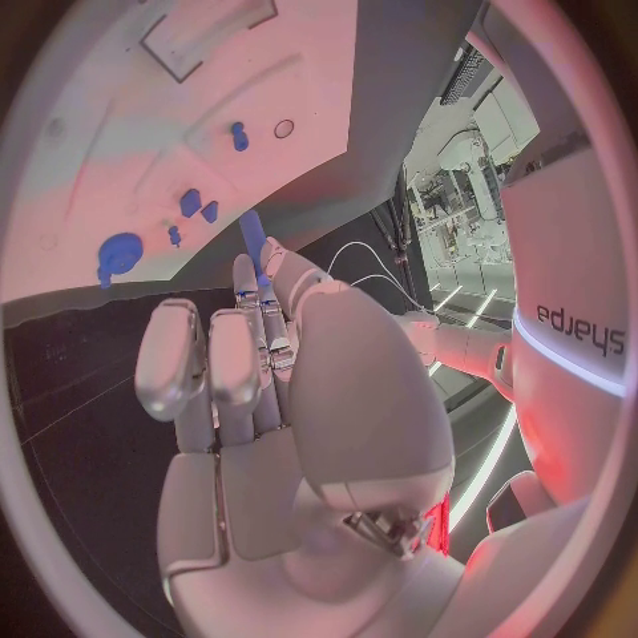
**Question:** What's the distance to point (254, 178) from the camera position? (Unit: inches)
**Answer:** Approximately 7.8 in.

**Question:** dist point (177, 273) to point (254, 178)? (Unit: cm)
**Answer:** roughly 24.2 cm

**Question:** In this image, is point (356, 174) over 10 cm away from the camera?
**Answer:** Yep

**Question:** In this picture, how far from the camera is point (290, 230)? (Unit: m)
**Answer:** Point (290, 230) sits about 0.451 m away.

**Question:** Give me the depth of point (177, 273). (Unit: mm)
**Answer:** The depth is 306 mm.

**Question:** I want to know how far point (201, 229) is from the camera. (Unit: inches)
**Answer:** It's about 9.1 in away.

